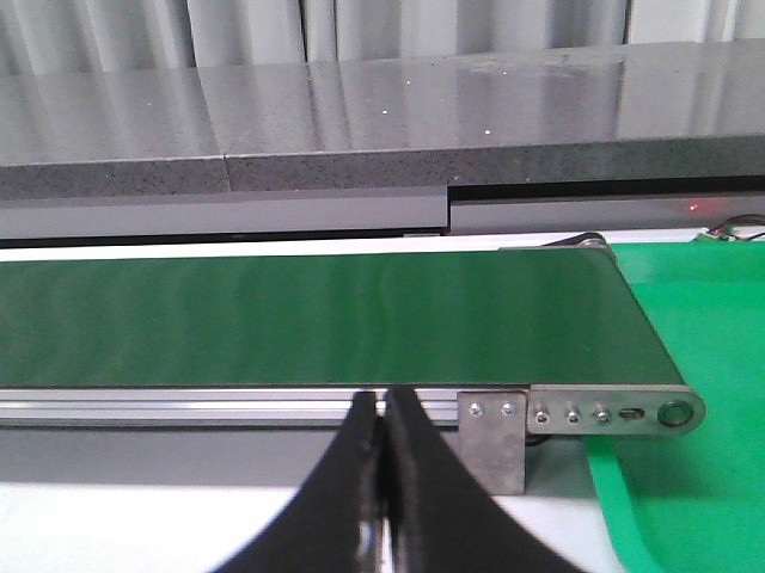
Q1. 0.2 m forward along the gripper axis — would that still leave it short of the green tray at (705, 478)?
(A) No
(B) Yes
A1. (A) No

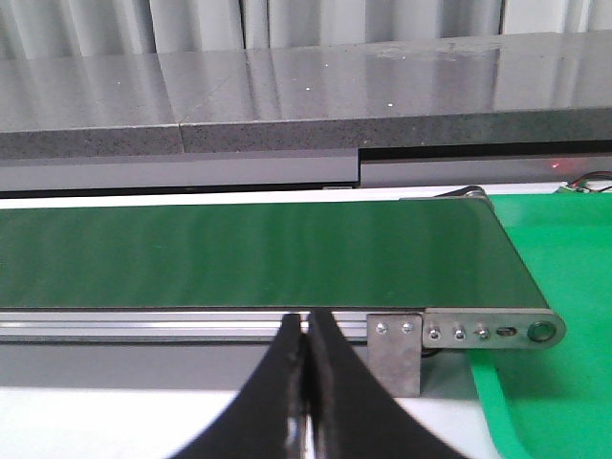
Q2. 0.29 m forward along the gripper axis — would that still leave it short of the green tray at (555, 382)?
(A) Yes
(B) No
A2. (B) No

